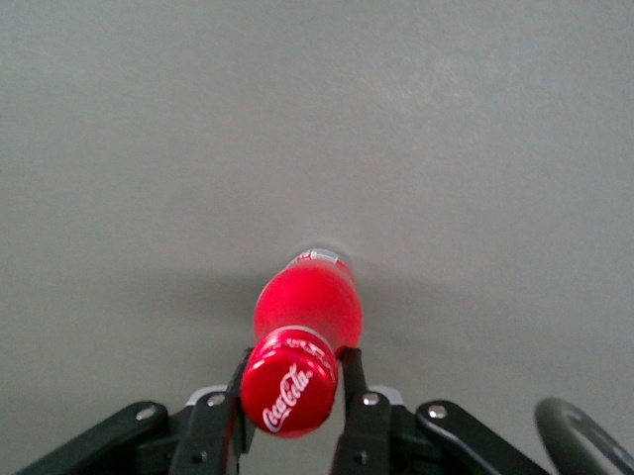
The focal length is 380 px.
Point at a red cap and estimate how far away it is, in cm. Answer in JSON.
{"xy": [291, 373], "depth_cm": 9.9}
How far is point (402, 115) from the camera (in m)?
0.275
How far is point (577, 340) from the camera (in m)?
0.287
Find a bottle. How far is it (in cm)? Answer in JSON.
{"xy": [309, 316], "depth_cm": 13.3}
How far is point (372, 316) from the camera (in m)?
0.296
